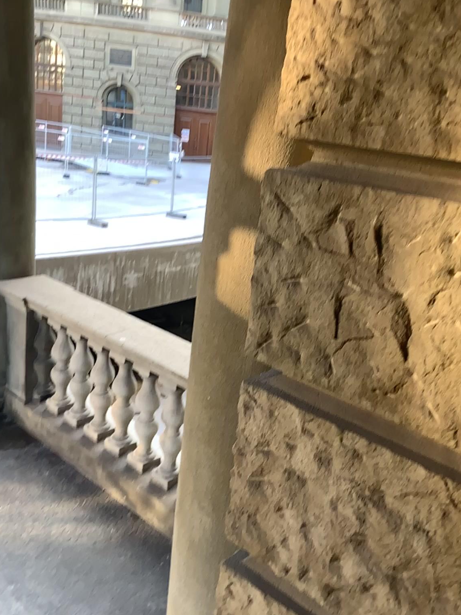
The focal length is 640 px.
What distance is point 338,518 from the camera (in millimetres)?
1413

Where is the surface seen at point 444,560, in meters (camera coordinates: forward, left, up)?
(1.25, -0.41, -0.49)

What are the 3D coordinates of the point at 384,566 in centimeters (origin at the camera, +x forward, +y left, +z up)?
(135, -32, -54)

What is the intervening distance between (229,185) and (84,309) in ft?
7.82

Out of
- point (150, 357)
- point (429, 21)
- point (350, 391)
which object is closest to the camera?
point (429, 21)

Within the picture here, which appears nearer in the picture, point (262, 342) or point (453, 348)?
point (453, 348)

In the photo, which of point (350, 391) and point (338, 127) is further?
point (350, 391)

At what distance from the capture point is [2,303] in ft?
15.4

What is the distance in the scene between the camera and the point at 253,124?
1879 mm

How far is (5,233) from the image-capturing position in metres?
4.60

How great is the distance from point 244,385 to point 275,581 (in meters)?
0.51

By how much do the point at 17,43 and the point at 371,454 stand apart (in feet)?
12.8

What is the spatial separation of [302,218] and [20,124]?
3565 mm

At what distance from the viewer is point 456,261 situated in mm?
1129

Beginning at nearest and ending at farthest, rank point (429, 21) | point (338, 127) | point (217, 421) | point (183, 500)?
point (429, 21) < point (338, 127) < point (217, 421) < point (183, 500)

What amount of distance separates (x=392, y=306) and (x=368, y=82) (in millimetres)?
427

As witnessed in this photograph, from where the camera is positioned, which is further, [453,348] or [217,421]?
[217,421]

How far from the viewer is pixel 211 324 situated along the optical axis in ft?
6.97

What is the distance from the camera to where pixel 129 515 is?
12.3ft

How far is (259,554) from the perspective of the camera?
5.31ft

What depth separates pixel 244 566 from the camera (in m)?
1.71

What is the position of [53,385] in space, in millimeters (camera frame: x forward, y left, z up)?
(4391, 1189, -521)

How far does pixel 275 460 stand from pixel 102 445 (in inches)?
110
